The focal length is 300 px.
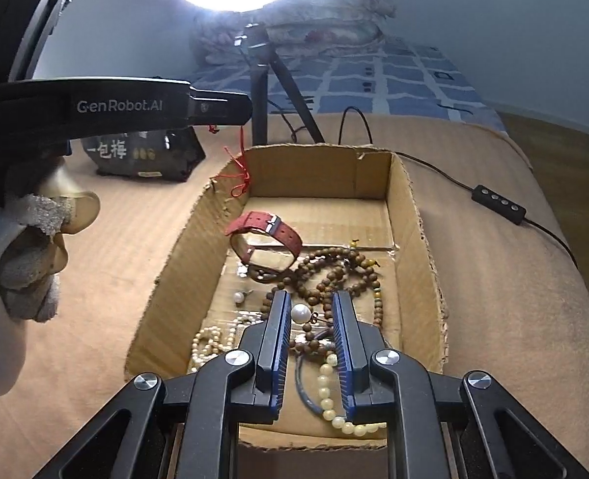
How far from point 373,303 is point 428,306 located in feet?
0.207

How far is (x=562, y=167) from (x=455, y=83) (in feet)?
2.350

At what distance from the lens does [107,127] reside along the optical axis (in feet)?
0.242

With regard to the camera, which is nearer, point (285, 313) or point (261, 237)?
point (285, 313)

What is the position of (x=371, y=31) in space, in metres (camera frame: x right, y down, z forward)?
(0.256, -0.705, 0.830)

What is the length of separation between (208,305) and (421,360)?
168 millimetres

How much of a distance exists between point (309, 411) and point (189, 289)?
0.124 metres

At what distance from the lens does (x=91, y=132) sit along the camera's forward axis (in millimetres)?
70

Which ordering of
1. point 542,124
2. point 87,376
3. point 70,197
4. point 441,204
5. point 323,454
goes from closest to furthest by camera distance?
1. point 70,197
2. point 323,454
3. point 87,376
4. point 441,204
5. point 542,124

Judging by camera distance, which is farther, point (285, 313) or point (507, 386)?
point (507, 386)

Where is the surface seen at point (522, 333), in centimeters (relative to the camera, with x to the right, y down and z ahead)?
(18.4, 8.0, 18.6)

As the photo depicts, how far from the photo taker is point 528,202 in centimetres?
29.5

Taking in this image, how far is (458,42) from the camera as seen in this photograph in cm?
109.5

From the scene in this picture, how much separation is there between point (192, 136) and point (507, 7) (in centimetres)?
158.3

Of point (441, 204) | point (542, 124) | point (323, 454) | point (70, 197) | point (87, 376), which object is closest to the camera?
point (70, 197)

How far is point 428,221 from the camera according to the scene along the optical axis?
11.44 inches

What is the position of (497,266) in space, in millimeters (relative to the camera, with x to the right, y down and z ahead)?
(189, 28, 236)

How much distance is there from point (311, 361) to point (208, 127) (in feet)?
1.432

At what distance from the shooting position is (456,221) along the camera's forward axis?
0.285m

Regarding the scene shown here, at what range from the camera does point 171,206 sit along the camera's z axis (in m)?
0.357

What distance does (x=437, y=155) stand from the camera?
37.9 centimetres

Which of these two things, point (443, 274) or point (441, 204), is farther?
point (441, 204)

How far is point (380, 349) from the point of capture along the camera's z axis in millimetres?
87
